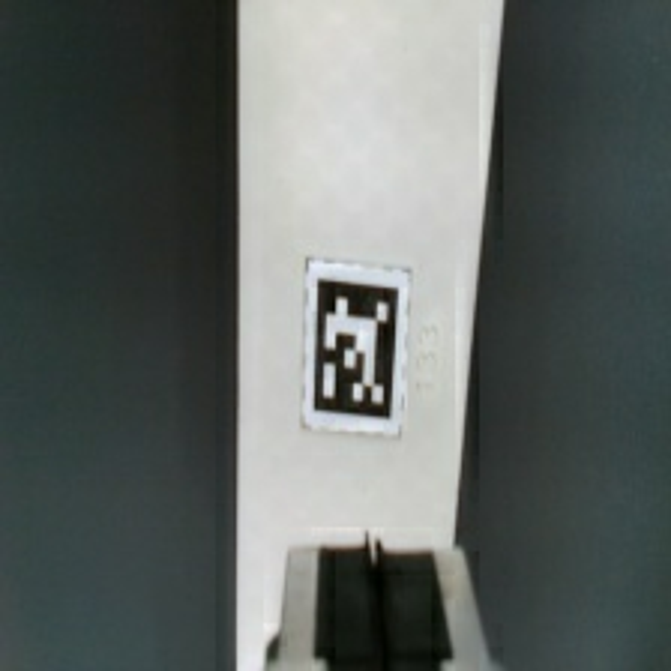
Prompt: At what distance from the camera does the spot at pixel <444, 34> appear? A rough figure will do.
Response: I'd say 4 in.

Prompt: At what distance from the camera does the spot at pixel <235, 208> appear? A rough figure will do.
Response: I'd say 6 in.

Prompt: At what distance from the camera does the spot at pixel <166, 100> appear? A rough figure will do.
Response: I'd say 5 in.

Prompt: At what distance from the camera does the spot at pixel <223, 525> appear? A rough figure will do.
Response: I'd say 6 in.

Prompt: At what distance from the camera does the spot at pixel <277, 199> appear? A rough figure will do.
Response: I'd say 5 in.

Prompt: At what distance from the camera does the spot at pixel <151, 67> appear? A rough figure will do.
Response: I'd say 5 in.

